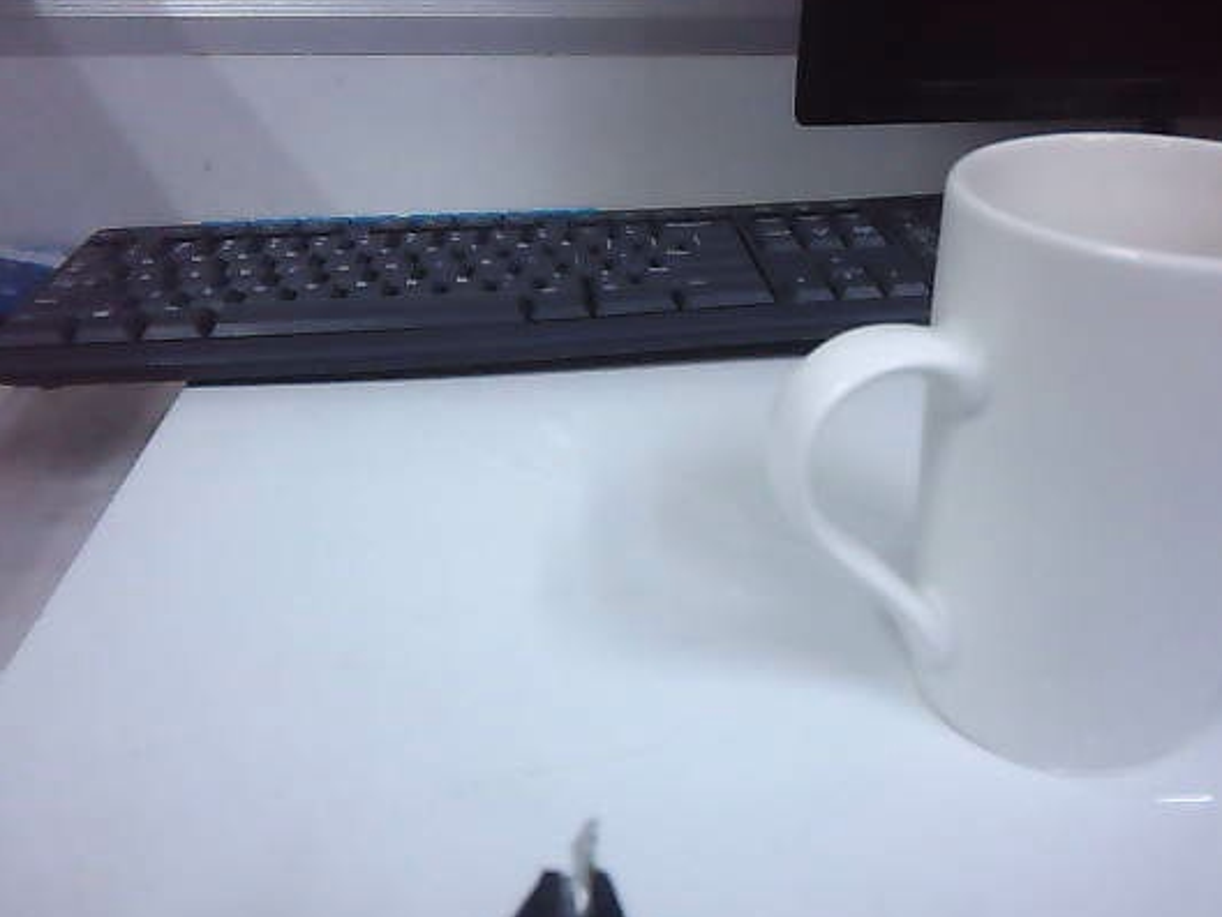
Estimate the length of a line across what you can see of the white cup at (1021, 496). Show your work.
Actual size ≈ 13.8 cm
Edge pixels: (926, 694), (1193, 141)
Size in the image = √((1193 − 926)² + (694 − 141)²) = 614 px
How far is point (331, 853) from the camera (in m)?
0.218
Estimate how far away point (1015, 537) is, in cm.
21.0
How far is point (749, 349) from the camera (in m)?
0.413
